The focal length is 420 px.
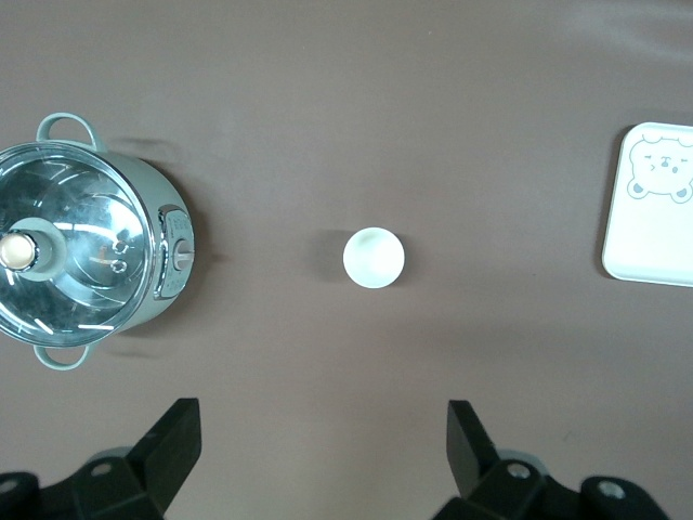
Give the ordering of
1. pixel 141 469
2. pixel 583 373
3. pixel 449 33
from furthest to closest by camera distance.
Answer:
pixel 583 373 → pixel 449 33 → pixel 141 469

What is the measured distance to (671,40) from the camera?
57.4cm

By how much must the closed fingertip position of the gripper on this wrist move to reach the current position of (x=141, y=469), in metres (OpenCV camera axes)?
(-0.047, -0.006, -0.049)

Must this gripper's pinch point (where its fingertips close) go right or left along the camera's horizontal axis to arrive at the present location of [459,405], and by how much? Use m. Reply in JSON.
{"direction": "right", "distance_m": 0.049}

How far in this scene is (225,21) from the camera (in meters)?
0.584

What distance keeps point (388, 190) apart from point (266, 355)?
307 mm

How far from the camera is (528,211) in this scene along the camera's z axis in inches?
23.81

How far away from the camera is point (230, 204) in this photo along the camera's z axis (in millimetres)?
613

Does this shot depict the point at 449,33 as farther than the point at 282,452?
No

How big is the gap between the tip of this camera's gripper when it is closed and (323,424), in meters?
0.518

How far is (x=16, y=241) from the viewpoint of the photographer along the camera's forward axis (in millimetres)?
432

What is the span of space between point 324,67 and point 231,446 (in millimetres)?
587

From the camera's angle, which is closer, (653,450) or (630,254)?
(630,254)

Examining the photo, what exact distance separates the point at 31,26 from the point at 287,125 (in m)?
0.385

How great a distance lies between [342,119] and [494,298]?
1.119ft

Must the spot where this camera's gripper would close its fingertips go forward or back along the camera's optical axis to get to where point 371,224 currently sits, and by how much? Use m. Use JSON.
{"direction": "forward", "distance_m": 0.449}

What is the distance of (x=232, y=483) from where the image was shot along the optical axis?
2.174 feet

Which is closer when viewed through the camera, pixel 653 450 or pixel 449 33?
pixel 449 33

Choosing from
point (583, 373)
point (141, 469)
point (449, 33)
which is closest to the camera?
point (141, 469)

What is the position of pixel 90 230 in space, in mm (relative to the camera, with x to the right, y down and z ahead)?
(-344, -46, 552)

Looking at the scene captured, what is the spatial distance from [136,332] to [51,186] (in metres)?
0.236

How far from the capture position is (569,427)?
63.9 cm

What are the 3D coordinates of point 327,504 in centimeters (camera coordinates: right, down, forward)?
(-3.6, 38.1, 66.3)

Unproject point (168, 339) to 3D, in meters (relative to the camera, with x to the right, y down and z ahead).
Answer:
(-0.277, 0.114, 0.638)

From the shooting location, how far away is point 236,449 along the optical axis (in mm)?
656

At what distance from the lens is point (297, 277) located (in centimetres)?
62.4

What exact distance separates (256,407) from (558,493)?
0.600 m
